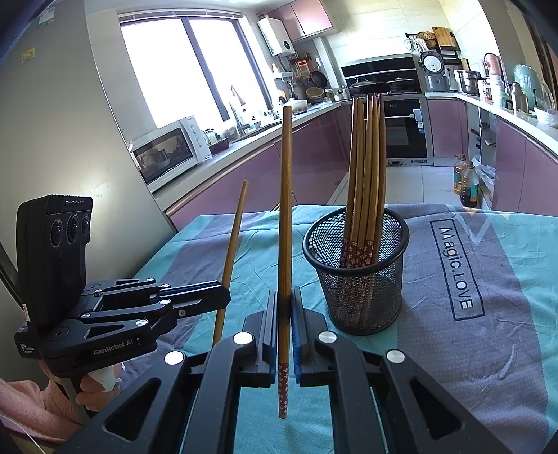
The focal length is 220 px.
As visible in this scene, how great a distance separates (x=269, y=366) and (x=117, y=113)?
4.523 feet

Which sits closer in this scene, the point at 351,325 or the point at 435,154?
the point at 351,325

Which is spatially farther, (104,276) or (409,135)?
(409,135)

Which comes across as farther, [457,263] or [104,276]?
[104,276]

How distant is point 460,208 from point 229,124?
5.277 feet

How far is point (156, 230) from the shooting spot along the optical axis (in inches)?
22.68

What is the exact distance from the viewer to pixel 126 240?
49.5 centimetres

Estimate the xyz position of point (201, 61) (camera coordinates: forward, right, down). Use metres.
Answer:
(1.429, -0.664, -1.434)

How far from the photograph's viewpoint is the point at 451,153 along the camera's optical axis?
164.7cm

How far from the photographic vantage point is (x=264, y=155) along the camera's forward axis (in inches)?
43.37

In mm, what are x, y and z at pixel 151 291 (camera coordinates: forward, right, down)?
(152, -103, 50)

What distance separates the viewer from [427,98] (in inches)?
58.12

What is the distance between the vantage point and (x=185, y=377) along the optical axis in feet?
0.191

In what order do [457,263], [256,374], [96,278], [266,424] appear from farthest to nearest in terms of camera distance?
[96,278]
[457,263]
[266,424]
[256,374]

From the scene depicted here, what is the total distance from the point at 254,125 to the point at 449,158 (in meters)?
1.933

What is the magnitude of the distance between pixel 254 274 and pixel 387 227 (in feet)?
0.680

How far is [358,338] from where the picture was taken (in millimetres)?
187

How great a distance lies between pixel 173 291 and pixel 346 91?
278.0cm

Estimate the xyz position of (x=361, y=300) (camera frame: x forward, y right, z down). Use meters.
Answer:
(0.160, 0.066, 0.057)

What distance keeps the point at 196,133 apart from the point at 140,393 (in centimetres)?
112.5

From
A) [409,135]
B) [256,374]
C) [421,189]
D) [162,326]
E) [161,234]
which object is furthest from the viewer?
[409,135]

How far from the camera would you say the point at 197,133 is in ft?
3.224

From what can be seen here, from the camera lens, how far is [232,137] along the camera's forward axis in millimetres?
1522
